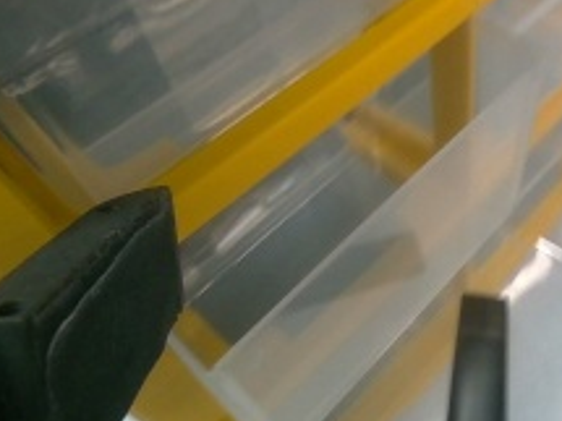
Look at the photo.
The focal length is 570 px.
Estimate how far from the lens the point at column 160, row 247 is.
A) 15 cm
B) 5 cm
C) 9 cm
C

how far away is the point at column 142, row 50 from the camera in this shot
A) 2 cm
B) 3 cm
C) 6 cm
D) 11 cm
D

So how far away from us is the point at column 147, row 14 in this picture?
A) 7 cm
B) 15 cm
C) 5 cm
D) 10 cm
D

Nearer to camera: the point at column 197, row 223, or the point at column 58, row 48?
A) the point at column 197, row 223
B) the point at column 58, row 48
B

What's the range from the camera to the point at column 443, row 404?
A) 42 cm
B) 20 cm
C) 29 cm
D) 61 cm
C

